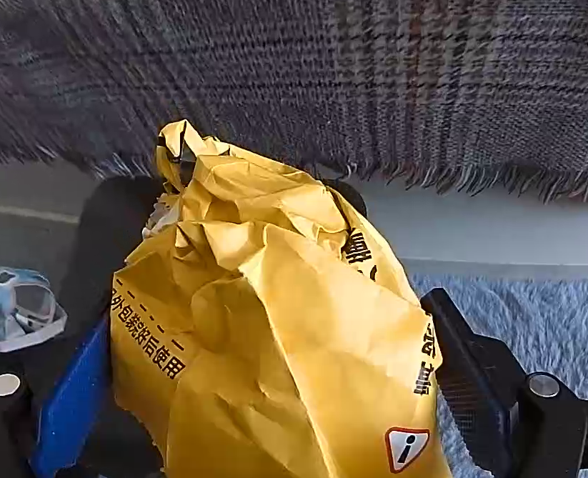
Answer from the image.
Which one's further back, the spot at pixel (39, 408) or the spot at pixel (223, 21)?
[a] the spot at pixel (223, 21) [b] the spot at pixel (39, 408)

[a] the spot at pixel (223, 21)

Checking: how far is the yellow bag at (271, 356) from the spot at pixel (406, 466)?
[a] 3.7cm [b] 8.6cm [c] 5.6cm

[a] 3.7cm

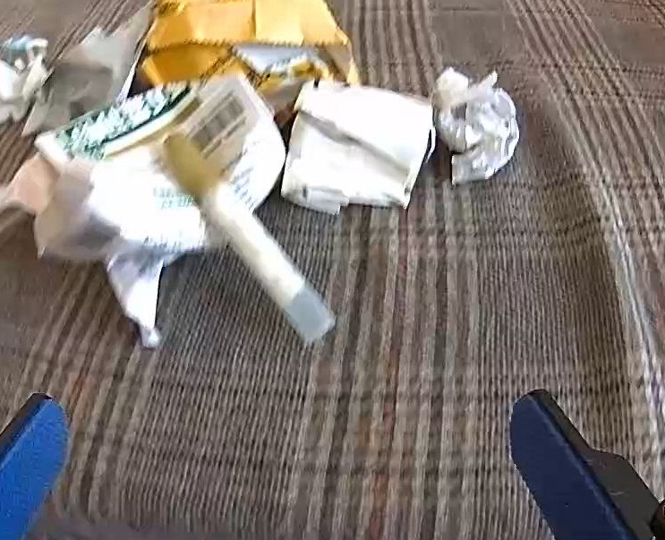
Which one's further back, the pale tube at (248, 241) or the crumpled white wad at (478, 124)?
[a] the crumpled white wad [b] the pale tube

[a] the crumpled white wad

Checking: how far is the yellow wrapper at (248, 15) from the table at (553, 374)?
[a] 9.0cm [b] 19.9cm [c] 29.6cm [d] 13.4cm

[b] 19.9cm

